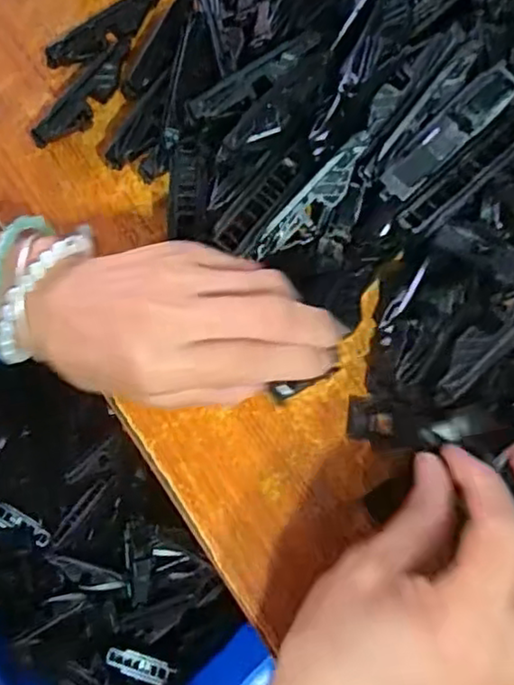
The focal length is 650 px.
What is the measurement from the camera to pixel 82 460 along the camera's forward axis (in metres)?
0.640

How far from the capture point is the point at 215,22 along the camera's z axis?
0.342 m

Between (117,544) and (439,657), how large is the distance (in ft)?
1.529

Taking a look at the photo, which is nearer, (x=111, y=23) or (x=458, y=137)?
(x=458, y=137)

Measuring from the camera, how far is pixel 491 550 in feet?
0.828

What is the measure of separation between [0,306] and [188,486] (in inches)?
4.92

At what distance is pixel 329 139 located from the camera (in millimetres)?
321

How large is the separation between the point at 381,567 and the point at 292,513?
68mm

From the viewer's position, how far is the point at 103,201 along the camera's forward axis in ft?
1.116

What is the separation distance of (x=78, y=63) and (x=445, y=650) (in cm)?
33.1

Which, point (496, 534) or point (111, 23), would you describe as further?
point (111, 23)

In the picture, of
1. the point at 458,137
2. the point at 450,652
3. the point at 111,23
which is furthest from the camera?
the point at 111,23

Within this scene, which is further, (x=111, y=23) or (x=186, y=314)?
(x=111, y=23)

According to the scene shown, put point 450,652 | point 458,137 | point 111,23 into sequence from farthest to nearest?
point 111,23 → point 458,137 → point 450,652

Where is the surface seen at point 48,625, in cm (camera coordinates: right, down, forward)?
(-19.7, 25.3, 59.4)

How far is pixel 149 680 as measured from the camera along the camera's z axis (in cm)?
63.1

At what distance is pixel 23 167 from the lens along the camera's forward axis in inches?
13.36

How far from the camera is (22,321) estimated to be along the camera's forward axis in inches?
10.62

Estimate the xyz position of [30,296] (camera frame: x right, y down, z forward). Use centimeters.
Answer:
(-10.1, -2.1, 27.0)

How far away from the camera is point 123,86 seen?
35.8 centimetres

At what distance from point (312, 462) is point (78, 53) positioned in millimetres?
259

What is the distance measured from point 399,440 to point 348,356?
0.046 m

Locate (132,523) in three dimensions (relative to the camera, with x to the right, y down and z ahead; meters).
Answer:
(-0.132, 0.175, 0.654)
